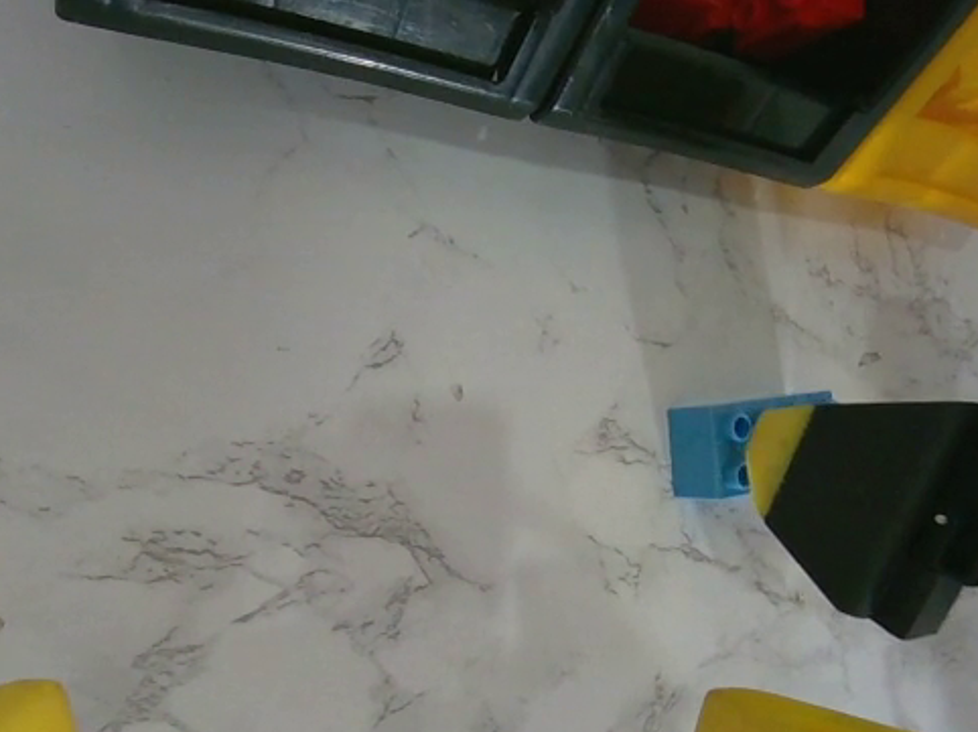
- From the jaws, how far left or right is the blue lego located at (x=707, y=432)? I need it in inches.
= 4 right
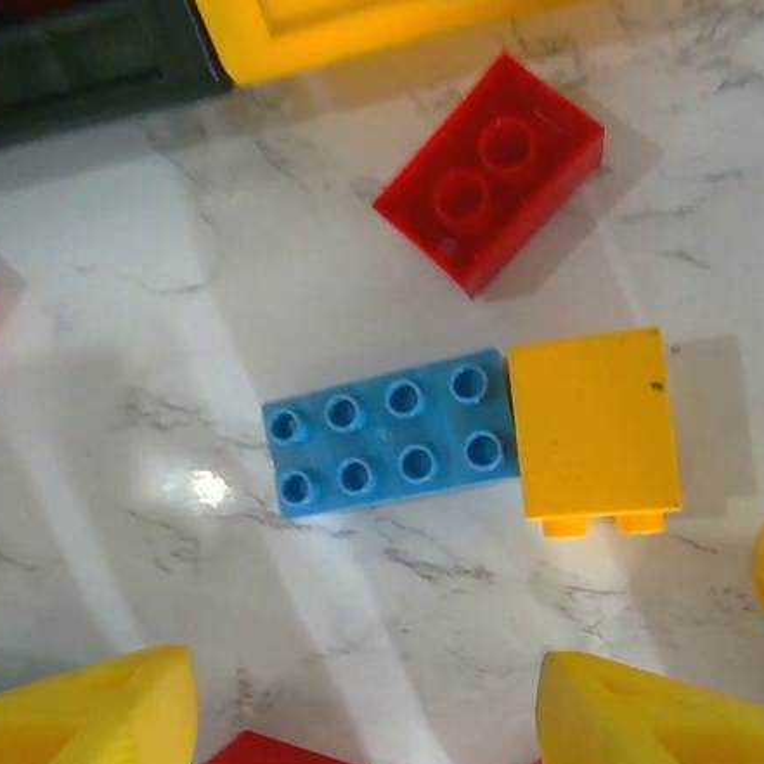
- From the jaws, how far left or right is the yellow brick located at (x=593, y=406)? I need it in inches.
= 2 right
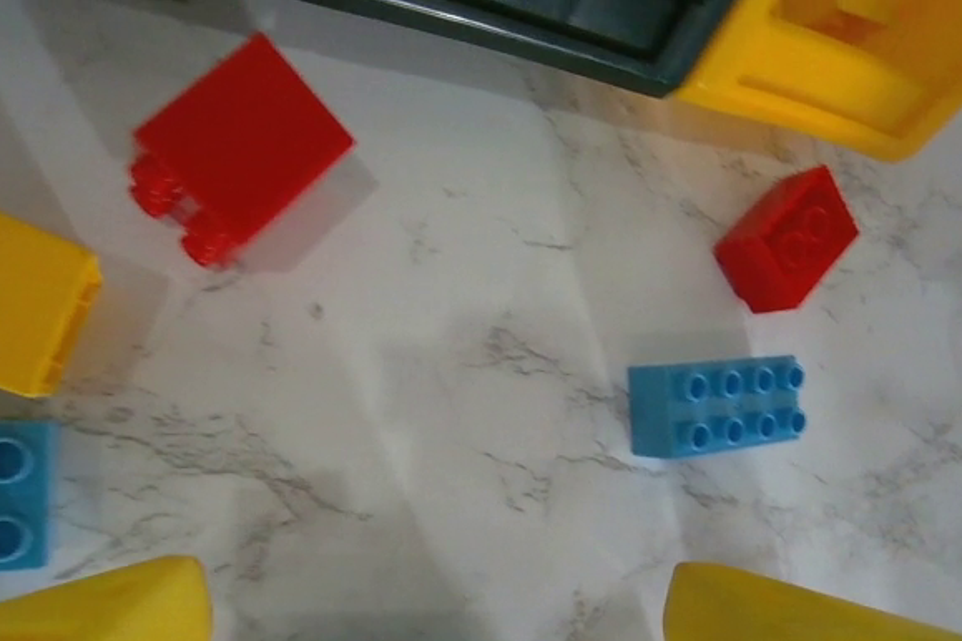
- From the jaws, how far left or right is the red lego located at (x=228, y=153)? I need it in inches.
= 2 left
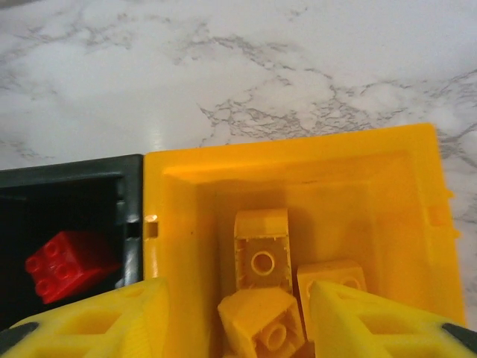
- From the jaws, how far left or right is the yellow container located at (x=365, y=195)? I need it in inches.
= 3 right
